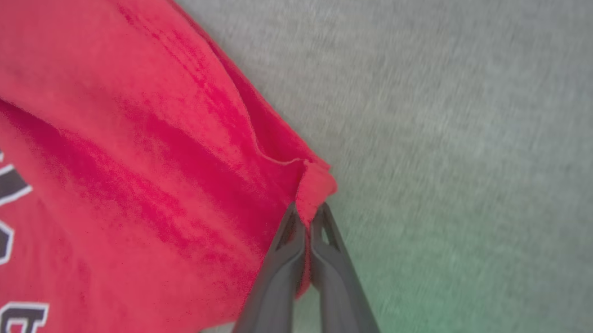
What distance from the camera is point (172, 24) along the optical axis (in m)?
0.130

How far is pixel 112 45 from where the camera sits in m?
0.141

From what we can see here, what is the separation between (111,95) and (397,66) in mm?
134

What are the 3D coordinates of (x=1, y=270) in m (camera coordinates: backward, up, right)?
(-0.145, -0.055, -0.156)

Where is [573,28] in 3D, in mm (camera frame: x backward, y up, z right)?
(-110, 59, 119)

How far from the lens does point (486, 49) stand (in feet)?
0.371

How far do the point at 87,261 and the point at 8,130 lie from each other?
0.086 metres

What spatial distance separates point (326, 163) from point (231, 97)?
50 mm

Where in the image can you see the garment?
[113,125]

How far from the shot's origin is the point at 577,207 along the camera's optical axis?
10.2 centimetres

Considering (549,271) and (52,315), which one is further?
(52,315)

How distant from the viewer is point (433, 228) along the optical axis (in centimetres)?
10.8

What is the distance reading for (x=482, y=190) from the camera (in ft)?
0.350

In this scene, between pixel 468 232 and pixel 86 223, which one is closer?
pixel 468 232

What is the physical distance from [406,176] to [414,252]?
0.030 meters

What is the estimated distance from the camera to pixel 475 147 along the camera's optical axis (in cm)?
10.9

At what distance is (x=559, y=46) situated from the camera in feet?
0.359
